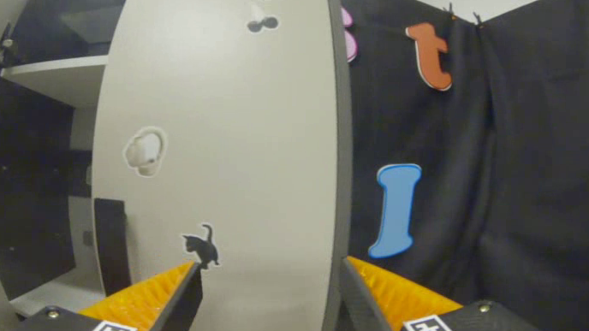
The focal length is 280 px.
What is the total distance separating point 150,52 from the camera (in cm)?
23.1

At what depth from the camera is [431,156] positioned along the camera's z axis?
0.75m

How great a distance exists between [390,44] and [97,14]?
2.447 ft

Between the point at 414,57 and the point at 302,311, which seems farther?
the point at 414,57

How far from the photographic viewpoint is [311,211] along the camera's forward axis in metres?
0.27

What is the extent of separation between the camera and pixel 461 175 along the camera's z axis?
768 mm

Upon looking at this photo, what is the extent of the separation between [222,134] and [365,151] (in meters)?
0.52

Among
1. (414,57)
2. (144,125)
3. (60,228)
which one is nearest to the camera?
(144,125)

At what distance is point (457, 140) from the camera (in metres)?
0.77

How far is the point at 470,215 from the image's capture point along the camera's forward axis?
802 mm

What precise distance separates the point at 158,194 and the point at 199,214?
44 mm

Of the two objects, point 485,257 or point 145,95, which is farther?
point 485,257

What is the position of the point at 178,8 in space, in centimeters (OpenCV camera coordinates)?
(-12.6, -20.0, 23.8)

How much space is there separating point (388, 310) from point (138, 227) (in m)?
0.23

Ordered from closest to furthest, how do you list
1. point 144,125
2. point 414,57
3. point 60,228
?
point 144,125 → point 60,228 → point 414,57

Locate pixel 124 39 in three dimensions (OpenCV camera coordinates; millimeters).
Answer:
(-181, -154, 224)

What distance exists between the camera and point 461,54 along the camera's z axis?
760mm

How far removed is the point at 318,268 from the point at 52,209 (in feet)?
1.74

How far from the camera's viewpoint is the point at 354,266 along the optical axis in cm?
14.3

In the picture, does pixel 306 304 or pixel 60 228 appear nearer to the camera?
pixel 306 304

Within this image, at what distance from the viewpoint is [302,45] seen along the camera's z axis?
0.893 feet

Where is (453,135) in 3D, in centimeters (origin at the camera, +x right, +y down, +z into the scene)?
(50.8, -9.9, 76.4)

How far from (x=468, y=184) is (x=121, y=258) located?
92.7 centimetres
